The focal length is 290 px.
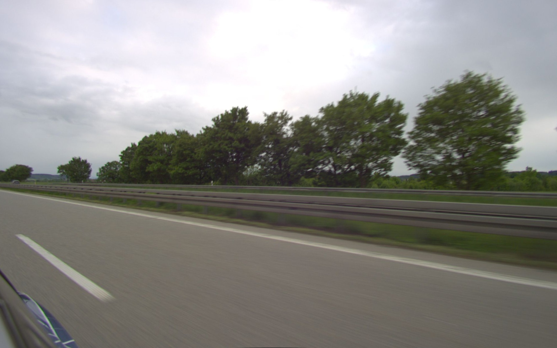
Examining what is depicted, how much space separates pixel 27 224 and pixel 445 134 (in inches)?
1062

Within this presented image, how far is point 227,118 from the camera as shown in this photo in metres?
40.7

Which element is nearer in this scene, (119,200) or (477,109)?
(119,200)

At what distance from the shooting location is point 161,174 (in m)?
55.1

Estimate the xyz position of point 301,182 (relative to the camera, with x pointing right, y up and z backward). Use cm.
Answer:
(377, -123, -4012)

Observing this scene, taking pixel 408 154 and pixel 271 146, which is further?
pixel 271 146

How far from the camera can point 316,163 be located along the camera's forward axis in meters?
30.6

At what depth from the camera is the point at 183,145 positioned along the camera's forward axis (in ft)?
159

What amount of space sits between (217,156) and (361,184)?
19.9 metres

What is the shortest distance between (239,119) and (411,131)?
23263 millimetres

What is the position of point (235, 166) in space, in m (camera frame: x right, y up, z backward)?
(-5.55, 0.84, -41.18)

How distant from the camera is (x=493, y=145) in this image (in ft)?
76.2

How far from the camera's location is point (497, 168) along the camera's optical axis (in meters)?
22.4

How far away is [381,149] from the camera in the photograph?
89.5ft

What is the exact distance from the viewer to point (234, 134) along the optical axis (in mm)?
40581

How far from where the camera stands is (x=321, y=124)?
29891mm

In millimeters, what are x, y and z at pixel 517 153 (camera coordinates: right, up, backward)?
(18796, 1471, -22359)

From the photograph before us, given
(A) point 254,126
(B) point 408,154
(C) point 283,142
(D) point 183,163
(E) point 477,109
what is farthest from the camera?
(D) point 183,163

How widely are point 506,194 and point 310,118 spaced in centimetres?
1761

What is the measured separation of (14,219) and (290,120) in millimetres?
33212

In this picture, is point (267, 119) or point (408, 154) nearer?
point (408, 154)

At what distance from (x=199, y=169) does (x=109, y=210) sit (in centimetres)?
3812

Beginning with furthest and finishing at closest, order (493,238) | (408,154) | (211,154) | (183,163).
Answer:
1. (183,163)
2. (211,154)
3. (408,154)
4. (493,238)
